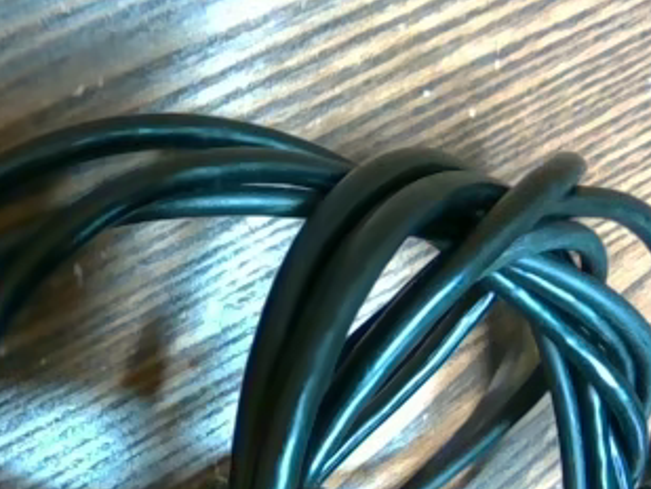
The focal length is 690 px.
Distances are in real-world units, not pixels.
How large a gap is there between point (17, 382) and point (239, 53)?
0.059m

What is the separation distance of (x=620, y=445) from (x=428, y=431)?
0.038 meters

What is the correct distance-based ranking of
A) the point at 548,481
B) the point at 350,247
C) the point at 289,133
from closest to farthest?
1. the point at 350,247
2. the point at 289,133
3. the point at 548,481

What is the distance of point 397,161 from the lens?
100 millimetres

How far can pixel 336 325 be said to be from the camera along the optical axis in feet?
0.270

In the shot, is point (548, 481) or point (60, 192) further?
point (548, 481)

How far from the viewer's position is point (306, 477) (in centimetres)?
8.4

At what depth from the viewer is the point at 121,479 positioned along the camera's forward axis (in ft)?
0.366

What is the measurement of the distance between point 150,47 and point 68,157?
0.063 feet

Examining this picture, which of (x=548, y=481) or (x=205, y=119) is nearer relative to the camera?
(x=205, y=119)

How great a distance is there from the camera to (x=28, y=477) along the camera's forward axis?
0.341 ft

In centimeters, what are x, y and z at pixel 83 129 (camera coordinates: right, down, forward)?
(-3.3, -1.6, 9.1)

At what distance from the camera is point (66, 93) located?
92 mm

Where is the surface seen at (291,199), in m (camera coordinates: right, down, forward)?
(-0.005, -0.007, 0.103)

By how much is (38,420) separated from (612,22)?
12.1cm

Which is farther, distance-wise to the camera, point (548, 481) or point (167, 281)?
point (548, 481)

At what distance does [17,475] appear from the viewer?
103mm

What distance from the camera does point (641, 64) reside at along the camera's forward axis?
13.6cm

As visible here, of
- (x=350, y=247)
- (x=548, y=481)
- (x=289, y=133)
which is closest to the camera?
(x=350, y=247)

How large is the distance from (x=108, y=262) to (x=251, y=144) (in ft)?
0.091

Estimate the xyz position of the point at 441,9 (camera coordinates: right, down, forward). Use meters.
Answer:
(0.018, -0.038, 0.113)

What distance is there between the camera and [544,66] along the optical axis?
0.126 metres

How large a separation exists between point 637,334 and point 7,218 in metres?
0.095
